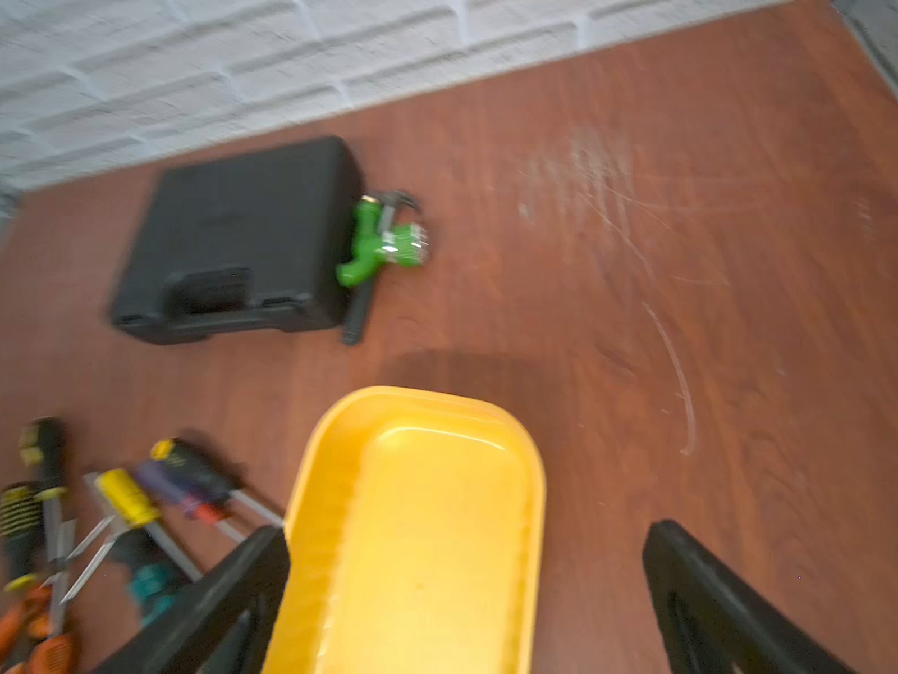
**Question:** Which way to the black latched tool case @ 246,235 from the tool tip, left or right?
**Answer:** Going by the photo, left.

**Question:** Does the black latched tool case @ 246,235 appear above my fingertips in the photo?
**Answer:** Yes.

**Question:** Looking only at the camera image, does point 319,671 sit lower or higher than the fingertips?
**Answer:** In the camera image, point 319,671 appears lower than the fingertips.

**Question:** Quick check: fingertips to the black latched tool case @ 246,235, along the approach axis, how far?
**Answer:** Estimated 29.4 centimetres.

